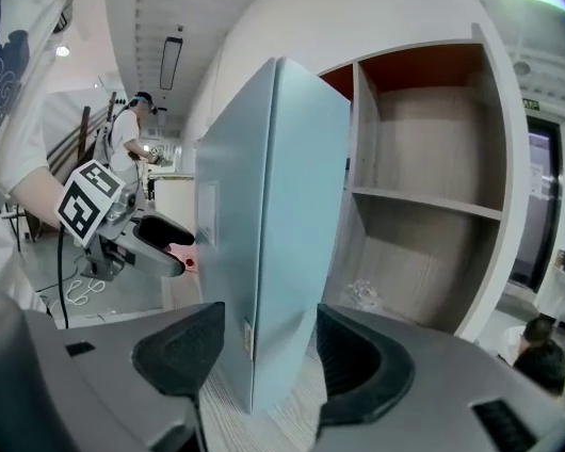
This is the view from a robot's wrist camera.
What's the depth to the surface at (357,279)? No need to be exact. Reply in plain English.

0.39 m or so.

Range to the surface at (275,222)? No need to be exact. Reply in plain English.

About 0.07 m.

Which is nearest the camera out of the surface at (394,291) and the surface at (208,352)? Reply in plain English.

That would be the surface at (208,352).

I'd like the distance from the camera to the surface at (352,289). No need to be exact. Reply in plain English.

It's about 0.37 m away.

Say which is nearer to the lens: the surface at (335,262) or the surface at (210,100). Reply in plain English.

I'd say the surface at (335,262).

